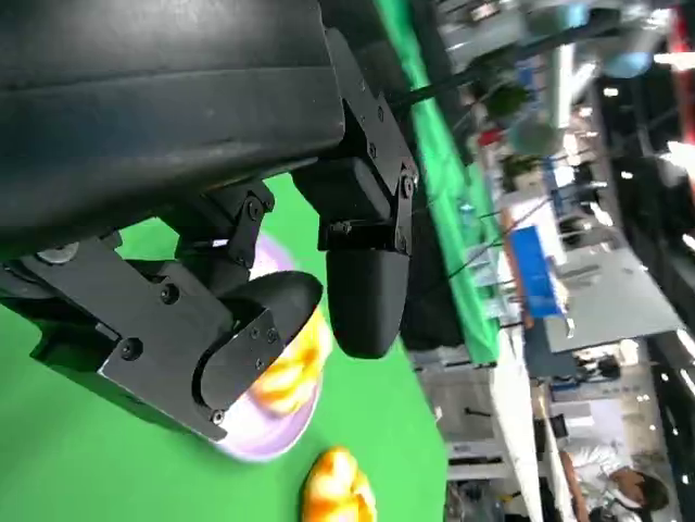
The distance between the camera and point (609, 409) comes out to 330.6 cm.
From the camera's viewpoint, the closer of point (603, 369) and point (146, 236) is point (146, 236).
Relative to the camera, point (301, 234) sits at a depth of 51.6 cm.
